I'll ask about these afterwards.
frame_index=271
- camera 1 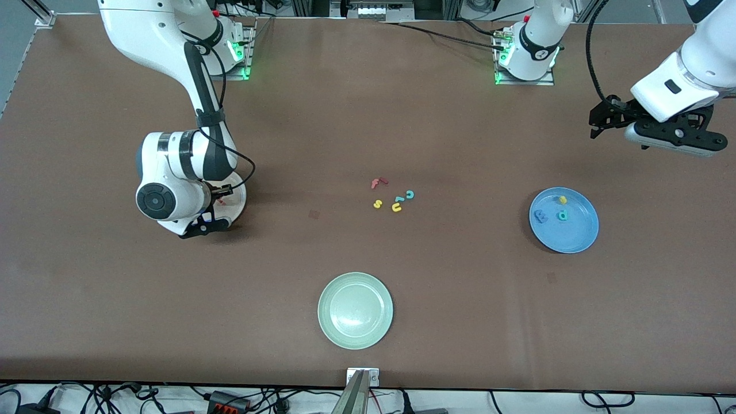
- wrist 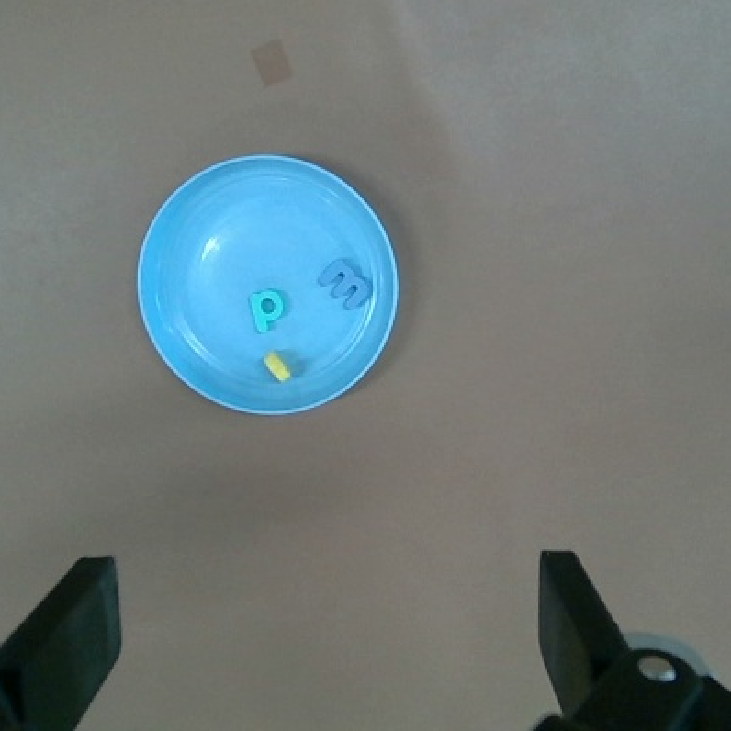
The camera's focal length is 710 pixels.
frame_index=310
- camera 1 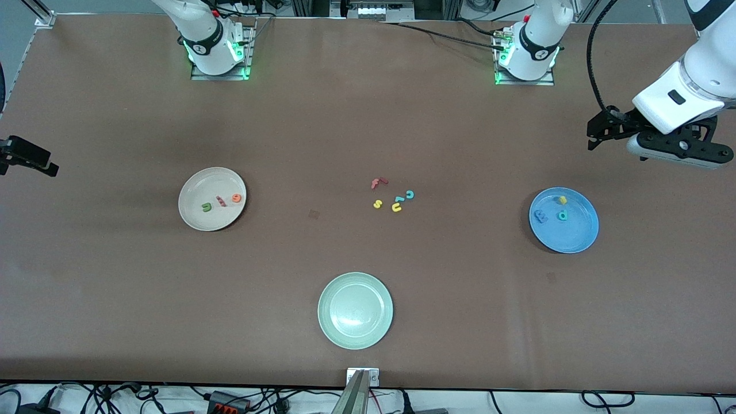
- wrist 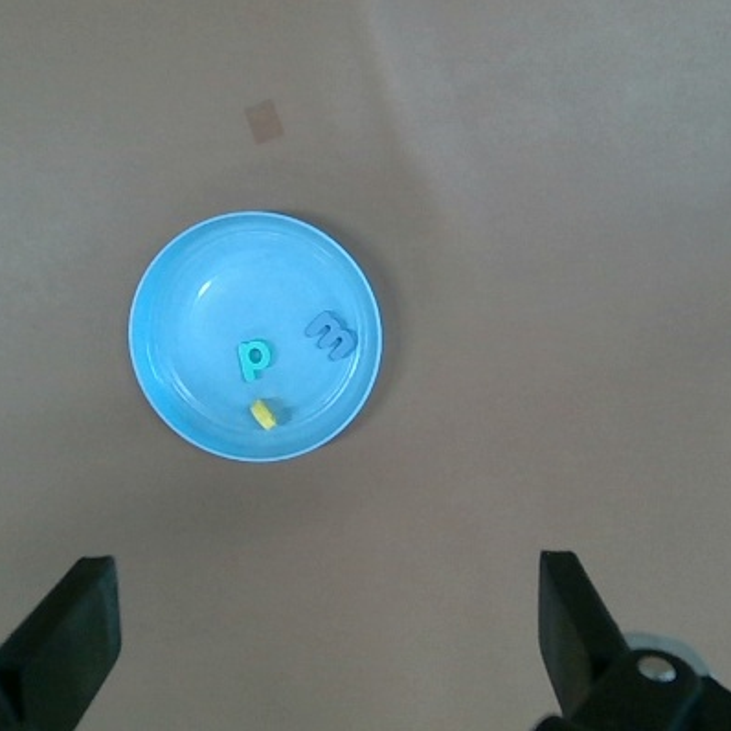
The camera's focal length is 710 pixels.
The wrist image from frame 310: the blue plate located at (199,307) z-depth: 572 mm
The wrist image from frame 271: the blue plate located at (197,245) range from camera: 553 mm
